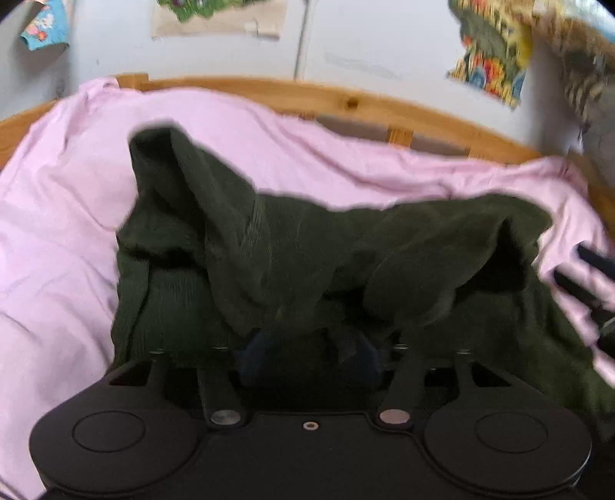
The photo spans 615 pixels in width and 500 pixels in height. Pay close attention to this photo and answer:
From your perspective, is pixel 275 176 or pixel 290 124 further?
pixel 290 124

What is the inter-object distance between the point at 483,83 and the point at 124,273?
74.8 centimetres

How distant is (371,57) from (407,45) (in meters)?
0.086

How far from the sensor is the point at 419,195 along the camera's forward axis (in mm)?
450

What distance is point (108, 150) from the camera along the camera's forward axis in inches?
9.22

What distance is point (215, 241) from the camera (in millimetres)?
145

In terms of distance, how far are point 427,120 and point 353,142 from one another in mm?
163

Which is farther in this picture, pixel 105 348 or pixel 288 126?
pixel 288 126

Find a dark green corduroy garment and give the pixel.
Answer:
(292,254)

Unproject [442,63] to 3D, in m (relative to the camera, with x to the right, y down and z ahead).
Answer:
(0.282, -0.436, 0.462)

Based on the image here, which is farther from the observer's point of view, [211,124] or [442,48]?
[442,48]

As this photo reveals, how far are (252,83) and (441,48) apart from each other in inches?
16.01

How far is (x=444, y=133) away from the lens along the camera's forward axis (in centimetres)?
50.1

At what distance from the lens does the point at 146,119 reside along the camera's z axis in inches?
11.33

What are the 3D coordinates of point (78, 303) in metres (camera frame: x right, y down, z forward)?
(-0.156, 0.024, 0.149)

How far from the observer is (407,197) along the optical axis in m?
0.442

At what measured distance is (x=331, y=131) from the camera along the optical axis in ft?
1.603

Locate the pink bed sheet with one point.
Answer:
(58,239)

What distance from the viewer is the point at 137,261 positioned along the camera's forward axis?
16.3cm
